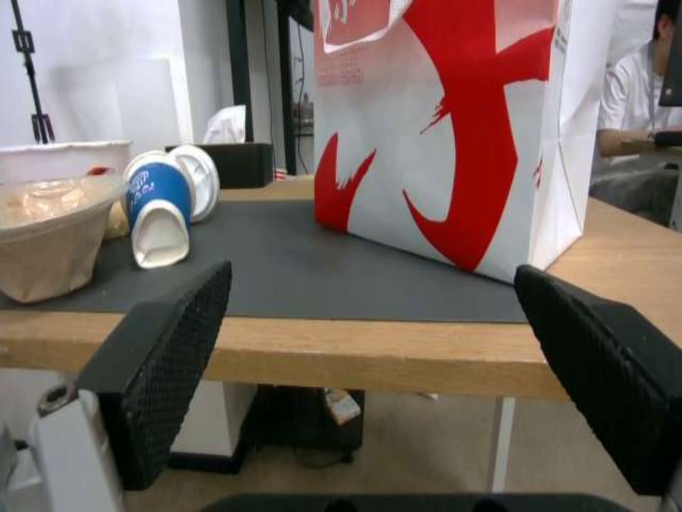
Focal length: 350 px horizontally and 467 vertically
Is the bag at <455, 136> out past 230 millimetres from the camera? Yep.
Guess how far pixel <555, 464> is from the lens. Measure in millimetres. It's roughly 1112 millimetres from the lens.
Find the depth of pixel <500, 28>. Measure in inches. Pixel <500, 28> sits about 10.1 inches away.
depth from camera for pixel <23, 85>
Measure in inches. It's about 35.4 inches away.
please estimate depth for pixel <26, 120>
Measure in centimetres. Looks like 92.1 centimetres.
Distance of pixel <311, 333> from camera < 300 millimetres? Yep.
